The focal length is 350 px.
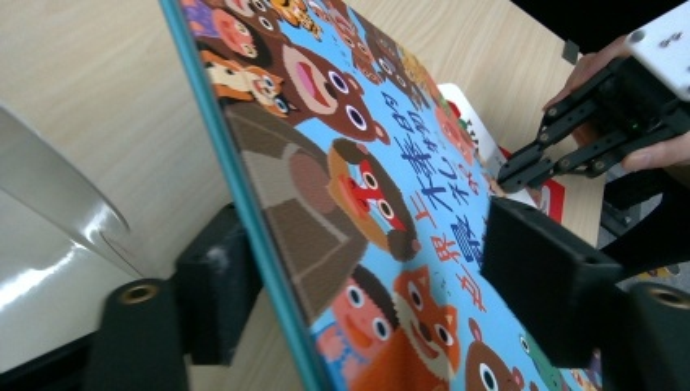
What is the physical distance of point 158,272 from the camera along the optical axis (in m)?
0.21

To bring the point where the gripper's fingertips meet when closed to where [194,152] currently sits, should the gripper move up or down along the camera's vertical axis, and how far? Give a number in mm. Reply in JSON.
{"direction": "up", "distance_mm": 37}

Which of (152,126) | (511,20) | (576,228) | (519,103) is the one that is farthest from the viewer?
(511,20)

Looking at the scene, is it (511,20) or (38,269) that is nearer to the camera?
(38,269)

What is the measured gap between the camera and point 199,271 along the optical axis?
0.210 feet

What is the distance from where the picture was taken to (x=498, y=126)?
0.37 m

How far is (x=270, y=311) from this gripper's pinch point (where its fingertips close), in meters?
0.14

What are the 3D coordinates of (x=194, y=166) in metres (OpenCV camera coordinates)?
(-0.103, -0.019, 0.243)

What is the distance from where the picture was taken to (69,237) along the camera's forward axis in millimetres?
200

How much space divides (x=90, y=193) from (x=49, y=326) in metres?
0.15

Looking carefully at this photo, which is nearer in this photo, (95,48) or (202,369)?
(202,369)

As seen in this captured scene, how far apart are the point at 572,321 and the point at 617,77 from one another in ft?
0.86

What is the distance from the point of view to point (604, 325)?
69 millimetres

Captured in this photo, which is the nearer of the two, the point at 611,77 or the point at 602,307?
the point at 602,307

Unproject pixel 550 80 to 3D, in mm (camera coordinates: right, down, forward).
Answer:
(259, -142, 436)

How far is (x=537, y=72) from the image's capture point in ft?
1.43

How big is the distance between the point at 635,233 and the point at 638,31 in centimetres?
43.7

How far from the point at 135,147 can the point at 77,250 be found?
0.244 feet

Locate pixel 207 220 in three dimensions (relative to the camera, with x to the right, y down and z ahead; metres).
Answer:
(-0.089, 0.017, 0.231)

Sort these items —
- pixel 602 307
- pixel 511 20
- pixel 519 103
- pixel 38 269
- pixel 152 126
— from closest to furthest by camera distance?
1. pixel 602 307
2. pixel 38 269
3. pixel 152 126
4. pixel 519 103
5. pixel 511 20

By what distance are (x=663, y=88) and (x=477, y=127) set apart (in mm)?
127

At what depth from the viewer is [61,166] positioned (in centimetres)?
7.8

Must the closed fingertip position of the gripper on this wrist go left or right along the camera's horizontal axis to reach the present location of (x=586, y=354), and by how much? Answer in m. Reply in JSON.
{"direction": "right", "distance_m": 0.039}

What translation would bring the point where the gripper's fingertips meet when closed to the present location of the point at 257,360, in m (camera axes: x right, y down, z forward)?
(-0.061, 0.091, 0.094)

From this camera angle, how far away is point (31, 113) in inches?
8.81

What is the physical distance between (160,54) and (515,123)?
0.34m

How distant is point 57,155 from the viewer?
0.07 metres
